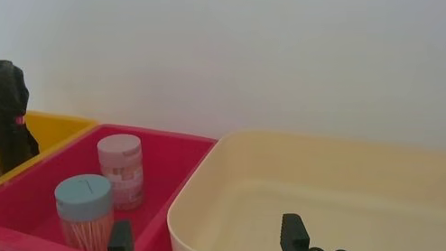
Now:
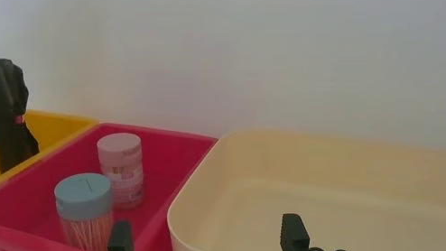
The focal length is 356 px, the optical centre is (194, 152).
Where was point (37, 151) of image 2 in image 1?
[37, 152]
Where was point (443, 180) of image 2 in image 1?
[443, 181]
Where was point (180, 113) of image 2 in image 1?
[180, 114]
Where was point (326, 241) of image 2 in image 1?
[327, 243]
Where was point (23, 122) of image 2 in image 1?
[24, 123]
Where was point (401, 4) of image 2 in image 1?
[400, 6]
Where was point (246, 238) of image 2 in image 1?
[246, 239]
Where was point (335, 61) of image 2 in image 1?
[334, 63]
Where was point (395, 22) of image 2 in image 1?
[395, 23]
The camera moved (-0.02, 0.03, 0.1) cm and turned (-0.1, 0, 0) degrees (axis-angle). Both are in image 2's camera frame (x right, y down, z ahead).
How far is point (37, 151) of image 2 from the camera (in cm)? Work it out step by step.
In image 1: (37, 152)
Lens distortion: small
Corrected for the turn = (37, 152) rotated by (0.1, 0, 0) degrees = (37, 151)
Parallax in x = 37 - 37 = 0 px, too small to triangulate
Depth by eye ≈ 49.8 cm
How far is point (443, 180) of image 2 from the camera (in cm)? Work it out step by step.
In image 1: (443, 181)
Lens distortion: small
Corrected for the turn = (443, 181) rotated by (0.1, 0, 0) degrees = (443, 180)
Parallax in x = 443 - 443 = 0 px, too small to triangulate
Depth by eye ≈ 40.2 cm
